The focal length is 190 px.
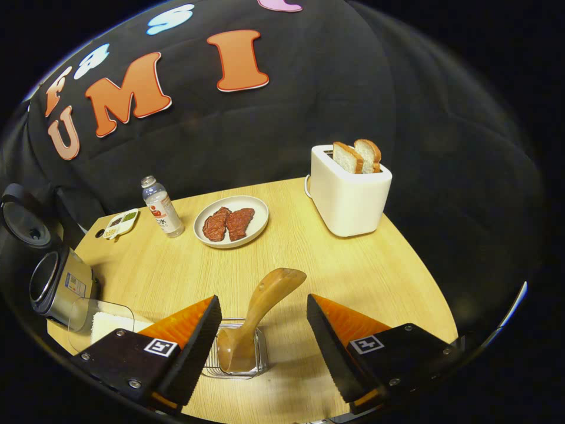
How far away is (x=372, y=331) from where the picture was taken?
80 millimetres

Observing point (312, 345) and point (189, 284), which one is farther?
point (189, 284)

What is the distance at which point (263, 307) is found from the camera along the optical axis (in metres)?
0.132

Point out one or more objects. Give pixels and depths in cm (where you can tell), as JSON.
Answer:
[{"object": "clear chopstick holder", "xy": [236, 356]}, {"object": "wooden spoon", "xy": [255, 318], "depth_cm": 13.8}]

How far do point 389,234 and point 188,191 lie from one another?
0.677 metres

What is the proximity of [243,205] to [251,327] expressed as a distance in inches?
16.06

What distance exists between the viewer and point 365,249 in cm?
36.0

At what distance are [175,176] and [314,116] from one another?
1.780 feet

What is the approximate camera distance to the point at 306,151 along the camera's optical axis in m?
0.621

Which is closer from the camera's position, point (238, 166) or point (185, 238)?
point (185, 238)

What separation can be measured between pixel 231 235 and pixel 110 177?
0.645 meters

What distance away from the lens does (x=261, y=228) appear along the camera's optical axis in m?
0.411

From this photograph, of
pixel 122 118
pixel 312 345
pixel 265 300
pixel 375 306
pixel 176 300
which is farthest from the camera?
pixel 122 118

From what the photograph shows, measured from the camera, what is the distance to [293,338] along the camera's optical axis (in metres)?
0.225

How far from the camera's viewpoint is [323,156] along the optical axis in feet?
1.240

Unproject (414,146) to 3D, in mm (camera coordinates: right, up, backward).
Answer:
(509, 279, -548)

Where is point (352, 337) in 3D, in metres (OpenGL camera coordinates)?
(0.042, -0.077, -0.078)

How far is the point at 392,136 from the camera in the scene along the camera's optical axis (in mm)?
610
